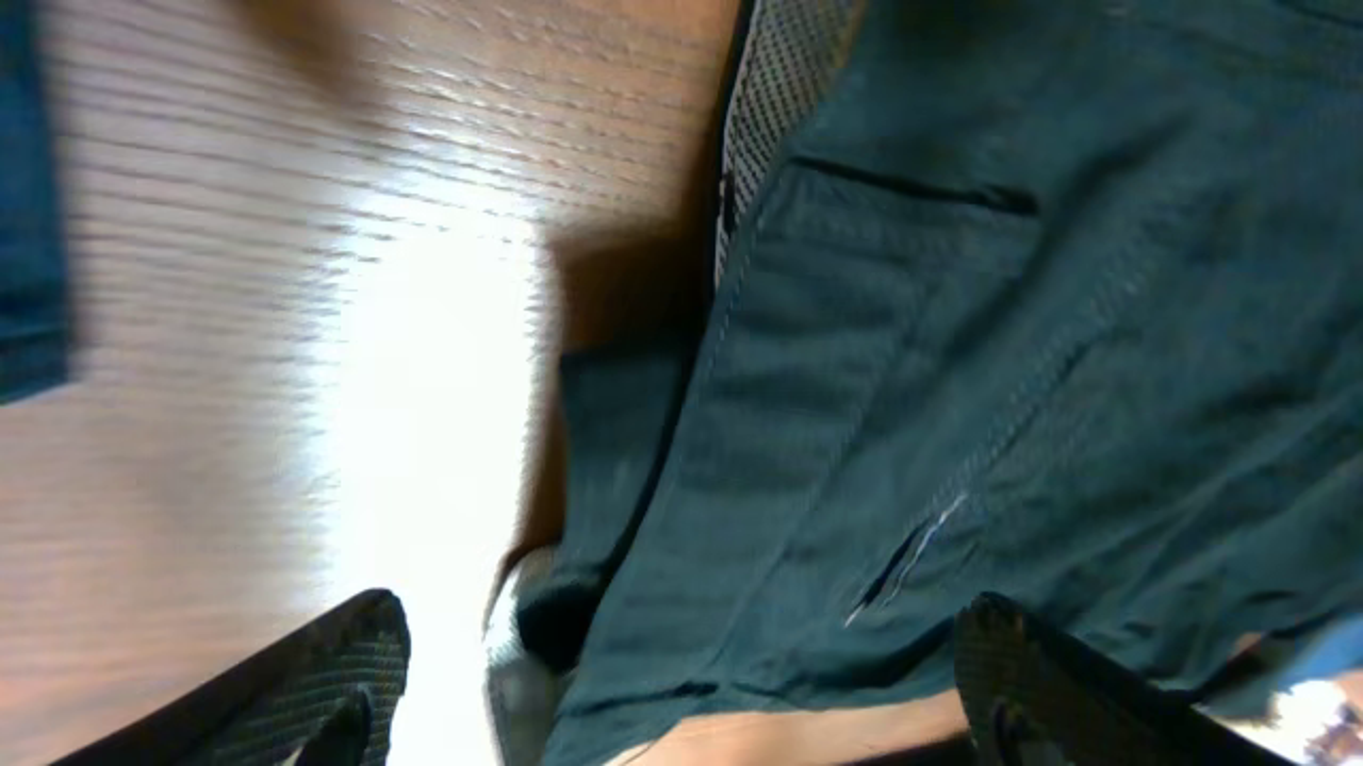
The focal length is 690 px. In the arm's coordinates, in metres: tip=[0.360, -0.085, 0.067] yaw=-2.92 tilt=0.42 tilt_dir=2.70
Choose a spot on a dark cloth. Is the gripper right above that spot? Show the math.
Dark cloth: pixel (30, 222)
Where the gripper would land: (589, 383)
Gap right in the picture ~ -0.077 m
Gap up in the picture ~ 0.039 m
Picture right, in the arm's axes = (cos(yaw), sin(yaw)) = (cos(-2.92), sin(-2.92)) = (-0.976, -0.220)
Picture up, in the arm's axes = (-sin(yaw), cos(yaw)) = (0.220, -0.976)
Move = gap right * picture right + gap up * picture up = -0.077 * (-0.976, -0.220) + 0.039 * (0.220, -0.976) = (0.084, -0.021) m
New position = tip + move = (0.360, -0.085) + (0.084, -0.021) = (0.444, -0.106) m
Distance to move = sqrt(0.084**2 + (-0.021)**2) = 0.087 m
Lined up (within 0.02 m)? 0.087 >= 0.02, so no
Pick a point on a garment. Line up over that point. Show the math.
Garment: pixel (1146, 498)
Where the gripper would land: (589, 383)
Gap right in the picture ~ 0.171 m
Gap up in the picture ~ -0.083 m
Picture right, in the arm's axes = (cos(yaw), sin(yaw)) = (cos(-2.92), sin(-2.92)) = (-0.976, -0.220)
Picture up, in the arm's axes = (-sin(yaw), cos(yaw)) = (0.220, -0.976)
Move = gap right * picture right + gap up * picture up = 0.171 * (-0.976, -0.220) + (-0.083) * (0.220, -0.976) = (-0.185, 0.043) m
New position = tip + move = (0.360, -0.085) + (-0.185, 0.043) = (0.175, -0.042) m
Distance to move = sqrt((-0.185)**2 + 0.043**2) = 0.190 m
Already lined up (within 0.02 m)? 0.190 >= 0.02, so no
